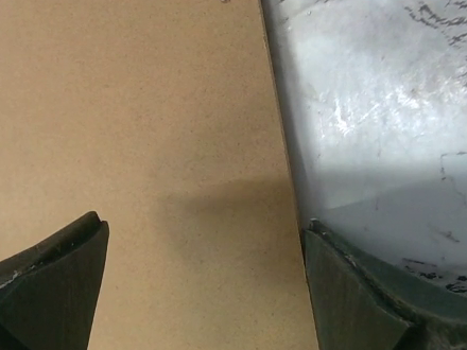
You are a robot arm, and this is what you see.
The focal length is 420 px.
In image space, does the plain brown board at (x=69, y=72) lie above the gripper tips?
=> yes
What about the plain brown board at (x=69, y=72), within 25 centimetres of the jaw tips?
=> yes
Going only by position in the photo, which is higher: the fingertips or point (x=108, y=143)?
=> point (x=108, y=143)
